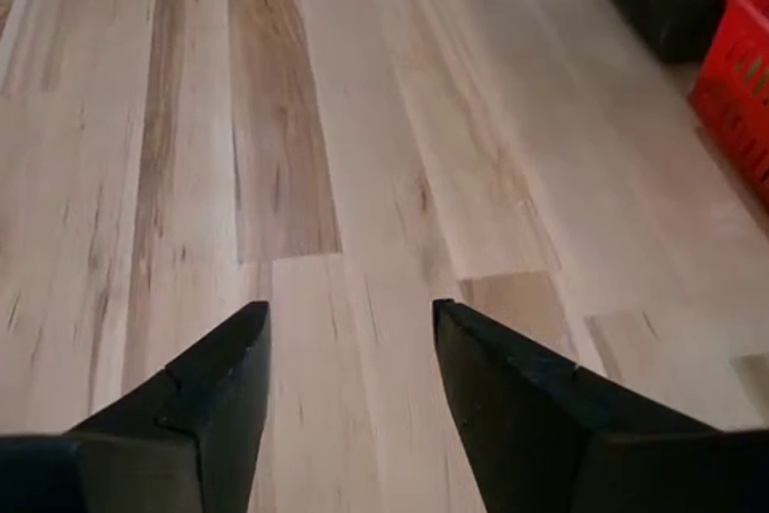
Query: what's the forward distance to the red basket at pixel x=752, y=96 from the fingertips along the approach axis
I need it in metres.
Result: roughly 0.128 meters
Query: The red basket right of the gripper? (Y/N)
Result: Y
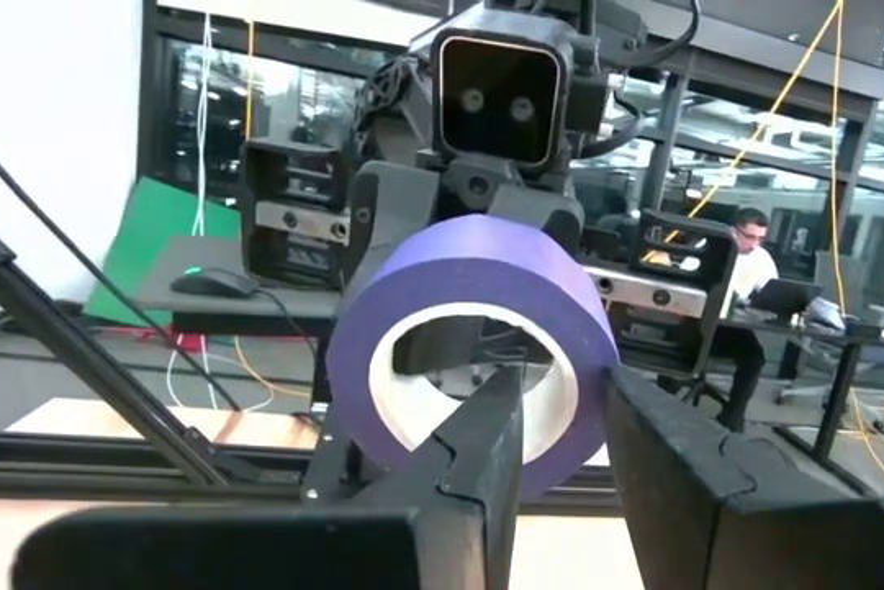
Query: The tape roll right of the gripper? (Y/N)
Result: N
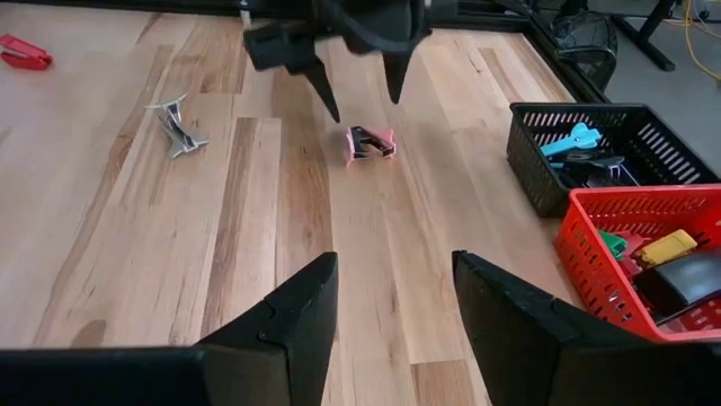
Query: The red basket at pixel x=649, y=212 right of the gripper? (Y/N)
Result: Y
